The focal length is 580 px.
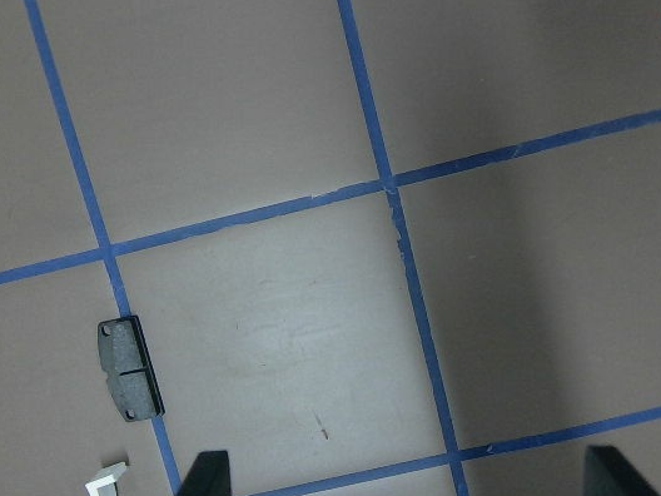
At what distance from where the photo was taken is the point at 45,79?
1.563 feet

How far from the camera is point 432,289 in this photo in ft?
1.547

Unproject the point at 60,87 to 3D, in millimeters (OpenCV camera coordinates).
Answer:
(-216, -129, 476)

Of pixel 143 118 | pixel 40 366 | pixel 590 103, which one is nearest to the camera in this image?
pixel 590 103

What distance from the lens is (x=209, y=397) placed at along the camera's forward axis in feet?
1.639

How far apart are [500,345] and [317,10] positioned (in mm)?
304

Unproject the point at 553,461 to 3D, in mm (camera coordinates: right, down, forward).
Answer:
(189, 181, 481)

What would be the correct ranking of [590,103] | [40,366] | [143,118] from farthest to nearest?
[40,366]
[143,118]
[590,103]

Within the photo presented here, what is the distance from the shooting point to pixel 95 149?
0.481m

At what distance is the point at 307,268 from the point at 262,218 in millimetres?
55

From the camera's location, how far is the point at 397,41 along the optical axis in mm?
449

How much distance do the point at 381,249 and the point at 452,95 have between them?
0.134 m

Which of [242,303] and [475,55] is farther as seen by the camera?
[242,303]

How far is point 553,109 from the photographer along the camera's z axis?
445 mm

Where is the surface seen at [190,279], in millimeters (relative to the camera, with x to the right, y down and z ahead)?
(-116, 27, 488)

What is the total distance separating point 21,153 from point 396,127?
305 mm

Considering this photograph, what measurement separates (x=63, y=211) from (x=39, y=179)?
0.031m

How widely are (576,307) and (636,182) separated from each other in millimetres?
110

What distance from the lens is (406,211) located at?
18.32 inches

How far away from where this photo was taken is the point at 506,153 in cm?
45.3

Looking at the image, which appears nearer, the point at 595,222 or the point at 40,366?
the point at 595,222

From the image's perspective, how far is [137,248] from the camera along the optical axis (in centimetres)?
48.8
